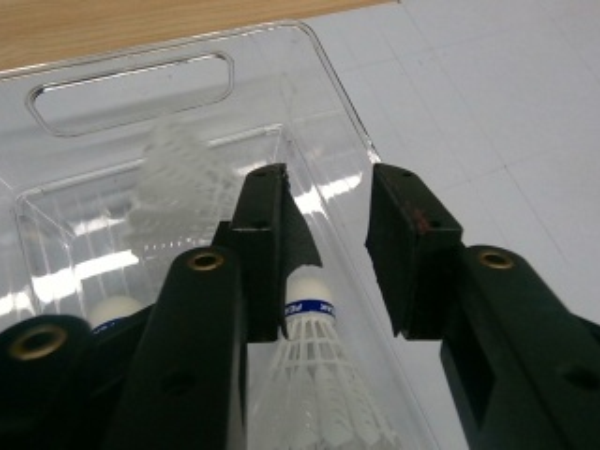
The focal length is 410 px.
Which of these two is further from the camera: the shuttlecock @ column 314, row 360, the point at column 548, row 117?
point at column 548, row 117
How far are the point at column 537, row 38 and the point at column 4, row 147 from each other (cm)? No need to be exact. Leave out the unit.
37
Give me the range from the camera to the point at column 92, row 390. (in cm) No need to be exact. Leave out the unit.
6
